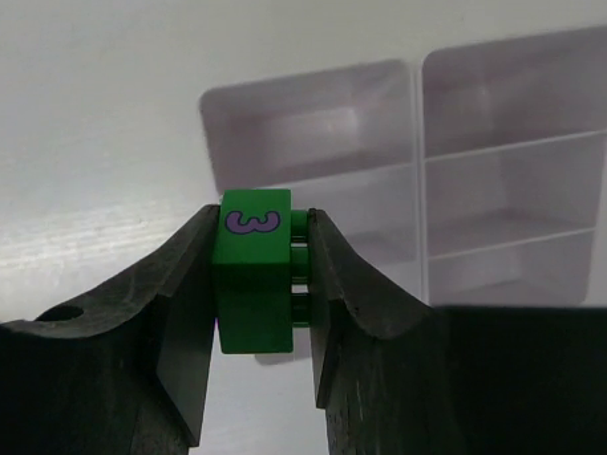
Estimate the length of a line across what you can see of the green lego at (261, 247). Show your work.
Real size ≈ 4.1 cm
Opposite edges: (261, 190), (261, 353)
Size in the image = 353 − 190 = 163 px
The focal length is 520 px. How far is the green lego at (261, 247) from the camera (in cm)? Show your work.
Depth = focal length × real size / size in the image = 520 × 4.1 / 163 = 13.1 cm
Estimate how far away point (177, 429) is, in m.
0.088
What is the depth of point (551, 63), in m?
0.284
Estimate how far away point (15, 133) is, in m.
0.350
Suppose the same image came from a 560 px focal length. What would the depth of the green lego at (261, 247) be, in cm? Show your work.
Depth = focal length × real size / size in the image = 560 × 4.1 / 163 = 14.1 cm
